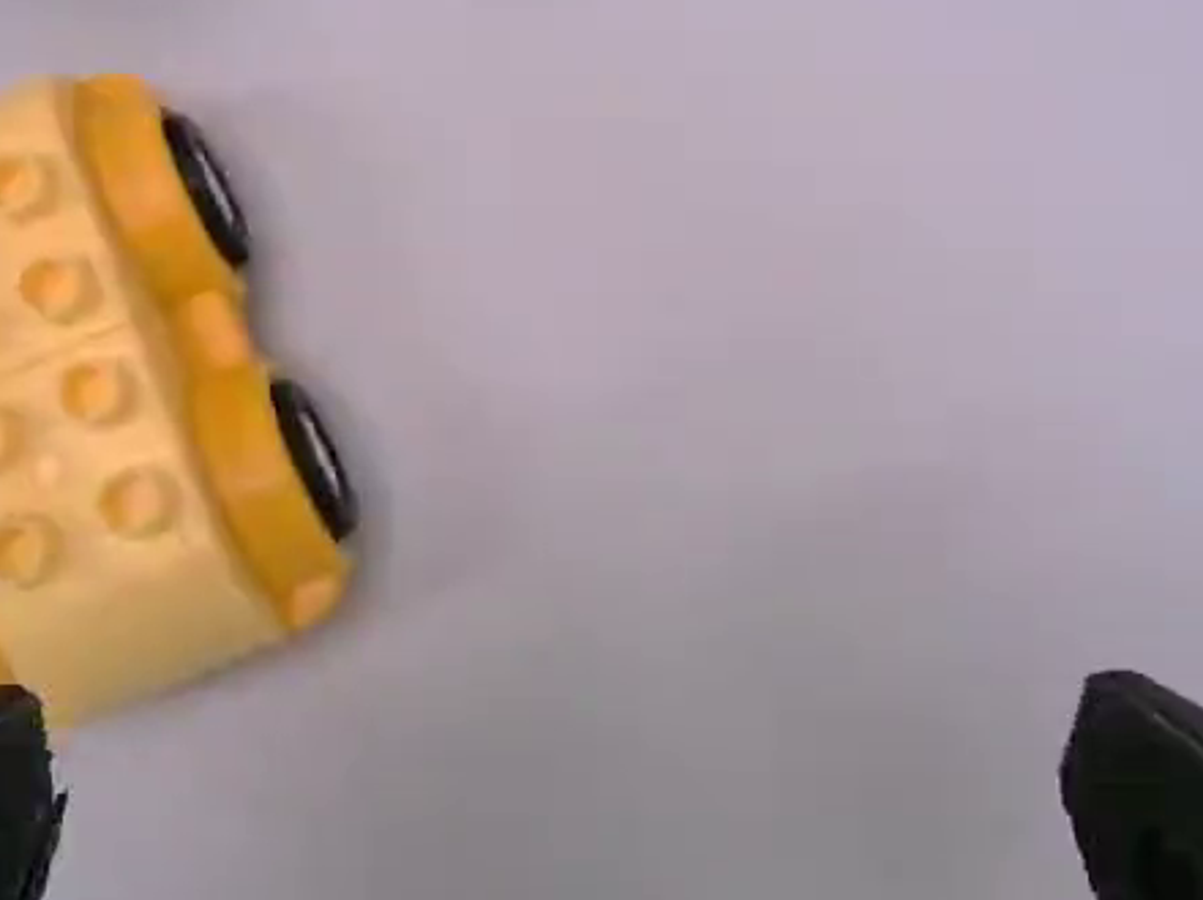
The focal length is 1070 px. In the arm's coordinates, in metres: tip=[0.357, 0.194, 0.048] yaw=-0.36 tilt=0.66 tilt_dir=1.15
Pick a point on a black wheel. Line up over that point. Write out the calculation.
Black wheel: pixel (200, 170)
Spot straight below the gripper: (547, 661)
Gap right in the picture ≈ -0.055 m
Gap up in the picture ≈ 0.078 m
Picture right, in the arm's axes = (cos(yaw), sin(yaw)) = (cos(-0.36), sin(-0.36)) = (0.936, -0.352)
Picture up, in the arm's axes = (-sin(yaw), cos(yaw)) = (0.352, 0.936)
Move = gap right * picture right + gap up * picture up = -0.055 * (0.936, -0.352) + 0.078 * (0.352, 0.936) = (-0.024, 0.092) m
Target = tip + move = (0.357, 0.194) + (-0.024, 0.092) = (0.333, 0.286) m
Distance to move = sqrt((-0.024)^2 + 0.092^2) = 0.095 m
Lined up already (within 0.02 m)? 0.095 >= 0.02, so no
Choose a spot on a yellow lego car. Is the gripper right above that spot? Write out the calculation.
Yellow lego car: pixel (28, 260)
Spot straight below the gripper: (547, 661)
Gap right in the picture ≈ -0.072 m
Gap up in the picture ≈ 0.057 m
Picture right, in the arm's axes = (cos(yaw), sin(yaw)) = (cos(-0.36), sin(-0.36)) = (0.936, -0.352)
Picture up, in the arm's axes = (-sin(yaw), cos(yaw)) = (0.352, 0.936)
Move = gap right * picture right + gap up * picture up = -0.072 * (0.936, -0.352) + 0.057 * (0.352, 0.936) = (-0.047, 0.079) m
Target = tip + move = (0.357, 0.194) + (-0.047, 0.079) = (0.310, 0.273) m
Distance to move = sqrt((-0.047)^2 + 0.079^2) = 0.092 m
Lined up (within 0.02 m)? 0.092 >= 0.02, so no
